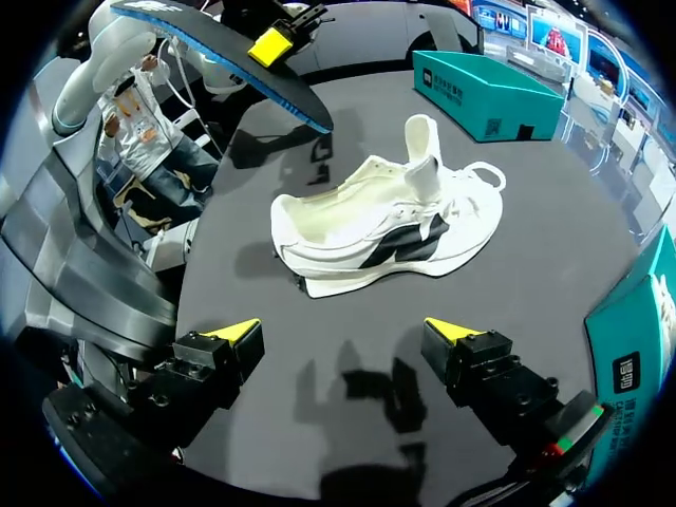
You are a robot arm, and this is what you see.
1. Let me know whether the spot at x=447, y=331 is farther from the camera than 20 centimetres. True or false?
false
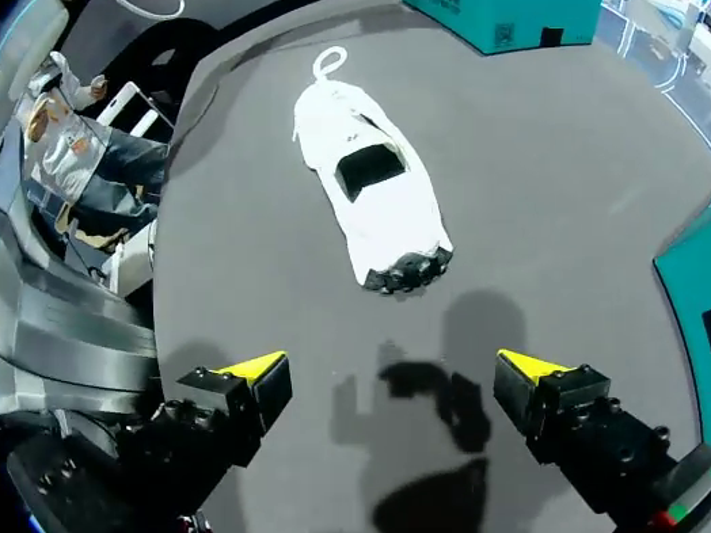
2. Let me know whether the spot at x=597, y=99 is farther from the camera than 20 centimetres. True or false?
true
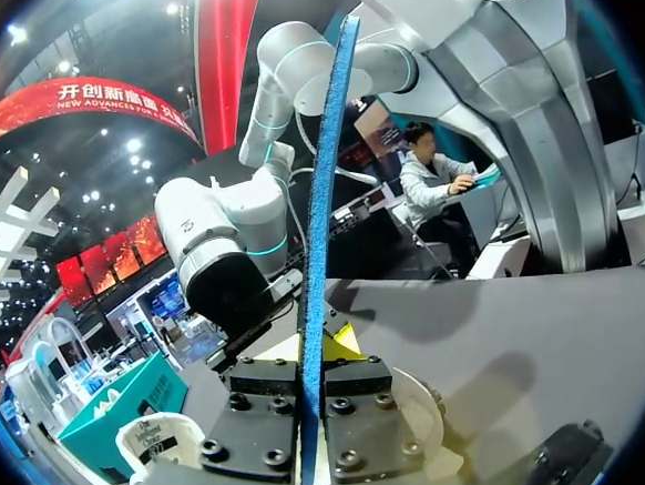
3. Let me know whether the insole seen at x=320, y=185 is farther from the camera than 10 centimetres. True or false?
false
